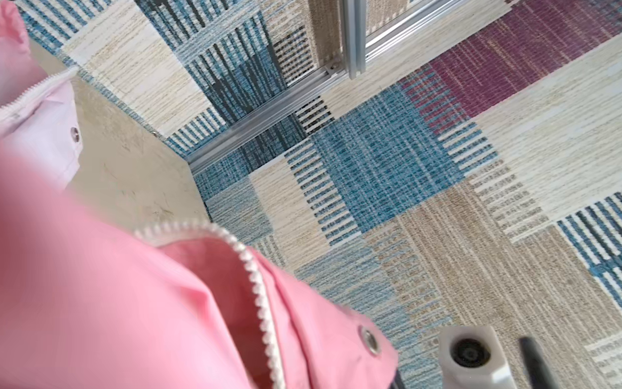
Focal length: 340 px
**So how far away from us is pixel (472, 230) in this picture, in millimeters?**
630 millimeters

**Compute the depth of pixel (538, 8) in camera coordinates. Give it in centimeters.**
72 centimeters

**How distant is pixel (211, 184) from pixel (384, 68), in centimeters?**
42 centimeters

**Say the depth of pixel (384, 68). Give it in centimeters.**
74 centimeters

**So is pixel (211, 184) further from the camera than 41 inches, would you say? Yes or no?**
No

